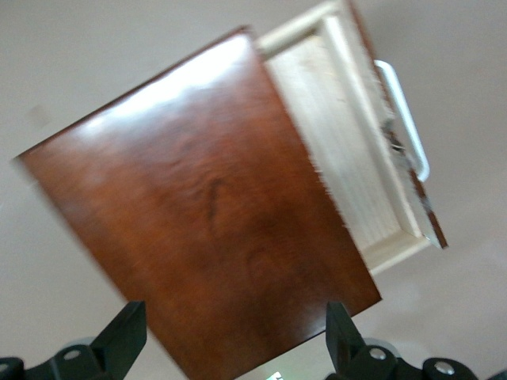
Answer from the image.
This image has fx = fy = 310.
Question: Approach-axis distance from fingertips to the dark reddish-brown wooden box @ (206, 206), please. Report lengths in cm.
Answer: About 16.2 centimetres.

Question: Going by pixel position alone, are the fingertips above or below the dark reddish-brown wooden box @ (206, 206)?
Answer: Below.

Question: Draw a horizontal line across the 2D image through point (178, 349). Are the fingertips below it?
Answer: No.

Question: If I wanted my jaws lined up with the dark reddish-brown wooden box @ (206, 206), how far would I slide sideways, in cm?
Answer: 4.2 centimetres to the left.

